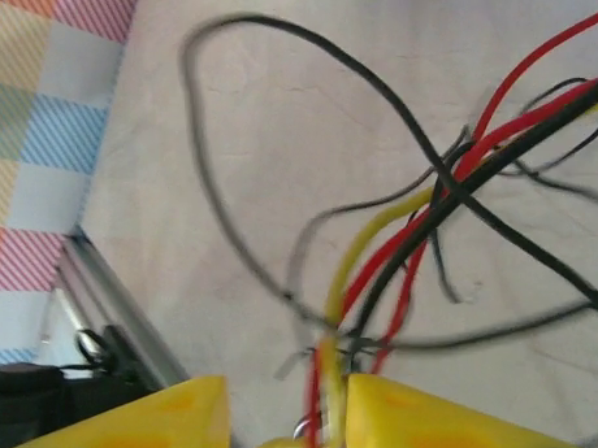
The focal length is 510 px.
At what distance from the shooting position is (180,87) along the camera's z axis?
1.525 ft

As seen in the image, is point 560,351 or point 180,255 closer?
point 560,351

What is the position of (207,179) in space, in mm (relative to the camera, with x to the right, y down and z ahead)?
(-74, -36, 408)

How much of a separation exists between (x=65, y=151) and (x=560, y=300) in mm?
603

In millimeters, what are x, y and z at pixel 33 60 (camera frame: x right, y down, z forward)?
(-312, -192, 578)

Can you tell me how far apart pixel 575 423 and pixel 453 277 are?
0.073 metres

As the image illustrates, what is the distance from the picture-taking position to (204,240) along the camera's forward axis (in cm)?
40.1

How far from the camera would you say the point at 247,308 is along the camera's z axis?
0.349m

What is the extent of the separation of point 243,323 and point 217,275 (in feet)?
0.160

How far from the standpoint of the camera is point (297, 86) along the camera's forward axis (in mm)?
337

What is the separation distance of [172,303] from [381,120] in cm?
24.7

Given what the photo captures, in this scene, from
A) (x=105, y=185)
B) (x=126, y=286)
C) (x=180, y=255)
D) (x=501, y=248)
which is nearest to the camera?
(x=501, y=248)

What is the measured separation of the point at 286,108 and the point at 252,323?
14.6cm

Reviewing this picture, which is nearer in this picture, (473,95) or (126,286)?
(473,95)

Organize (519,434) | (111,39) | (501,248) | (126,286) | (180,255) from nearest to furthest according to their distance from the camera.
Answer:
(519,434)
(501,248)
(180,255)
(126,286)
(111,39)

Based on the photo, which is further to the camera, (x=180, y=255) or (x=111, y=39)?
(x=111, y=39)

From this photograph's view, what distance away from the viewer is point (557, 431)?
7.71 inches

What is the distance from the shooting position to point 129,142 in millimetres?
543

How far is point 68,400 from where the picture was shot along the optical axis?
38.5cm

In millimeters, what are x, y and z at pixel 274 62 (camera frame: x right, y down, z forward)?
(-17, -114, 358)

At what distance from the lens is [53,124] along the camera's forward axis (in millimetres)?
616

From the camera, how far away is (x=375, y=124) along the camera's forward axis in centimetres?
28.1

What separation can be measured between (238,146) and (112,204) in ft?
0.795
